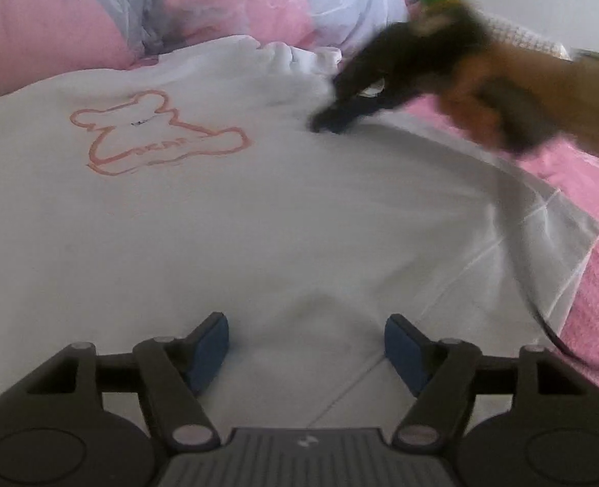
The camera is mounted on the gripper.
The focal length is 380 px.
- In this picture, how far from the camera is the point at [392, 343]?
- Depth: 13.5 centimetres.
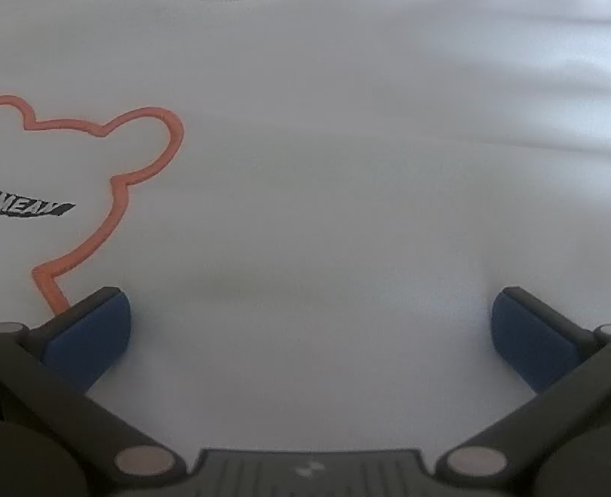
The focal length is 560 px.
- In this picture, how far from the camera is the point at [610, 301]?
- Depth: 11.5 centimetres.
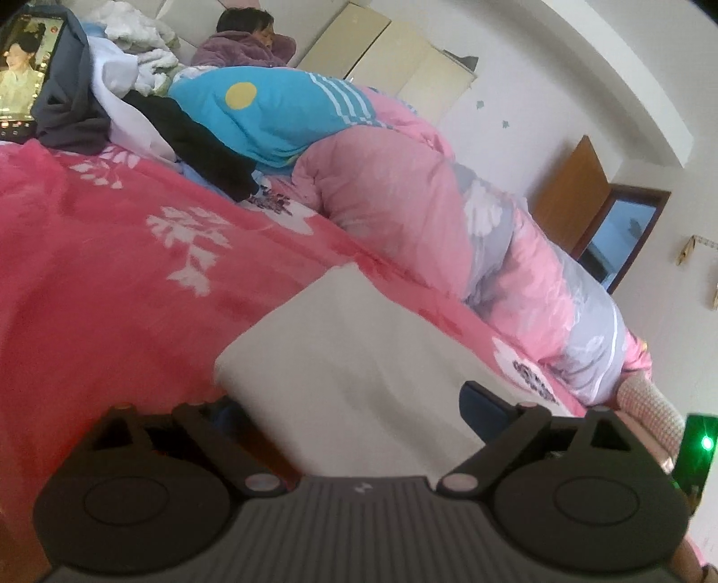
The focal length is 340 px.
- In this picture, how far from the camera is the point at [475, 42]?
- Depth: 195.0 centimetres.
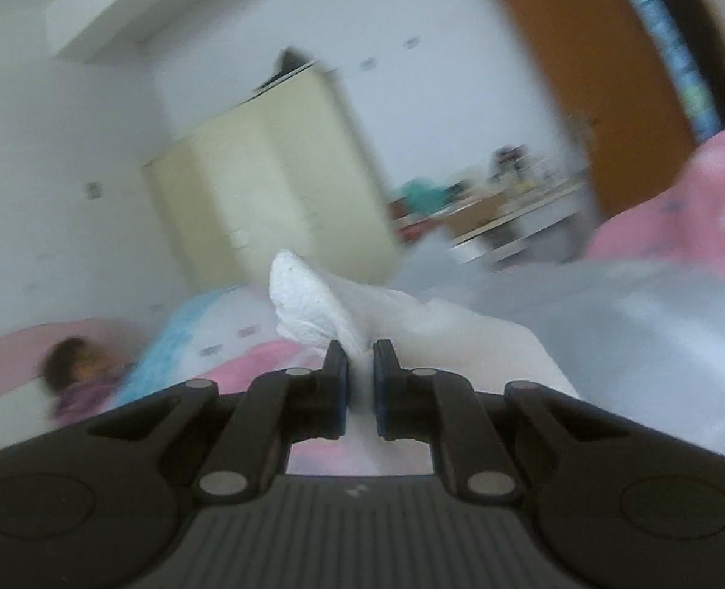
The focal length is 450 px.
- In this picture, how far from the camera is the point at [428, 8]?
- Depth: 199.9 centimetres.
